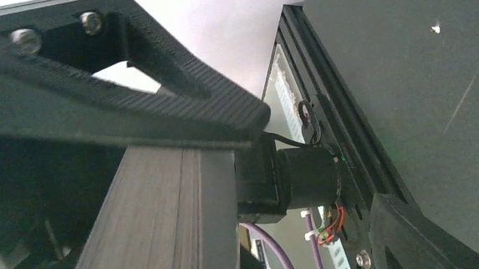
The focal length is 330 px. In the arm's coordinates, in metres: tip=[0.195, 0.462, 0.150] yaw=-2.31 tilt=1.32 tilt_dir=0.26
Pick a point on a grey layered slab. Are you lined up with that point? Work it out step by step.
Grey layered slab: at (160, 222)
Going straight down, the gripper lands: right of the picture
Error right in the picture ≈ 0.031 m (as if seen from straight overhead; perspective puts the point's pixel left of the landing spot)
Error up in the picture ≈ 0.008 m
Picture right, in the arm's axes = (cos(yaw), sin(yaw)) = (cos(-2.31), sin(-2.31)) = (-0.674, -0.739)
Picture up, in the arm's axes = (-sin(yaw), cos(yaw)) = (0.739, -0.674)
Move = error right * picture right + error up * picture up = 0.031 * (-0.674, -0.739) + 0.008 * (0.739, -0.674) = (-0.015, -0.028) m
New position = tip + move = (0.195, 0.462) + (-0.015, -0.028) = (0.180, 0.434) m
Length of the move = sqrt((-0.015)^2 + (-0.028)^2) = 0.032 m
Lined up (within 0.02 m)? 0.032 >= 0.02, so no
